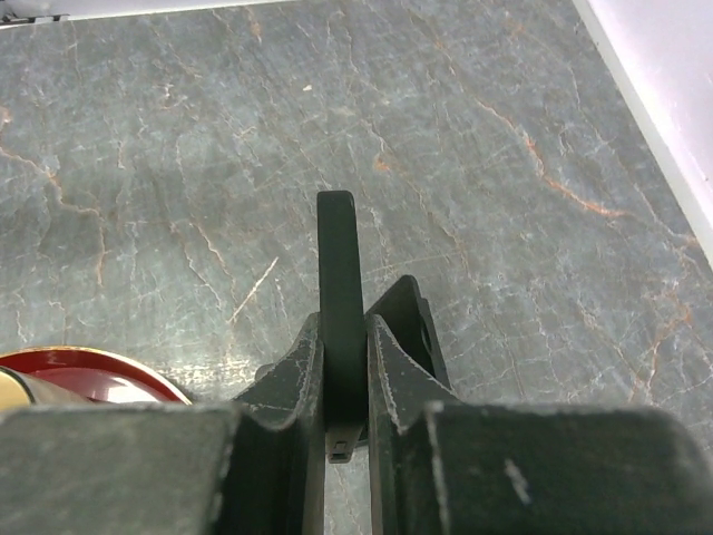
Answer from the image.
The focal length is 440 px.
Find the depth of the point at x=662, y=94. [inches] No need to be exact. approx. 17 inches
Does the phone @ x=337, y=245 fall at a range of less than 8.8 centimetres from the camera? nope
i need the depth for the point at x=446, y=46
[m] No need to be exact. approx. 0.49 metres
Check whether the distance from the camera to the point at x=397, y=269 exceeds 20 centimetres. yep
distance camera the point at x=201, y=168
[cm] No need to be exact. approx. 42 centimetres
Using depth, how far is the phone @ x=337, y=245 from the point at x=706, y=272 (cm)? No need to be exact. approx. 39 centimetres
